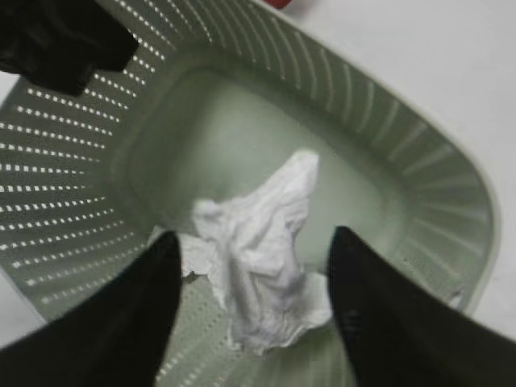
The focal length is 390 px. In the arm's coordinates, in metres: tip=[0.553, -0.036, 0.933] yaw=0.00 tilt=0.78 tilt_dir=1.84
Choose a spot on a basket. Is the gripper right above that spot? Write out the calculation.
Basket: pixel (226, 89)
Going straight down, the gripper lands at: (309, 286)
Offset right in the image ≈ -0.059 m
Offset up in the image ≈ 0.157 m
Image right, in the arm's axes = (cos(yaw), sin(yaw)) = (cos(0.00), sin(0.00)) = (1.000, 0.000)
Image up, in the arm's axes = (-sin(yaw), cos(yaw)) = (0.000, 1.000)
Move = offset right * image right + offset up * image up = -0.059 * (1.000, 0.000) + 0.157 * (0.000, 1.000) = (-0.059, 0.157) m
New position = tip + move = (0.553, -0.036) + (-0.059, 0.157) = (0.494, 0.121) m
Length of the move = sqrt((-0.059)^2 + 0.157^2) = 0.168 m
Lined up (within 0.02 m)? 0.168 >= 0.02, so no
